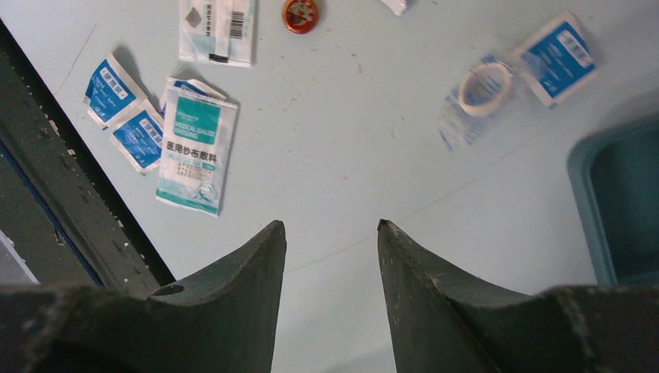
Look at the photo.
Q: between point (226, 273) and point (543, 39) which is further from camera
A: point (543, 39)
Q: Which is nearer to us in this shot, point (505, 31) or point (41, 24)?
A: point (505, 31)
Q: camera distance: point (532, 45) less than point (83, 249)?
A: Yes.
Q: I need to know: is point (198, 210) over 50 cm from the camera?
A: No.
Q: Between point (543, 39) and point (505, 31), what's the distance (cm)? Just the number.
A: 2.5
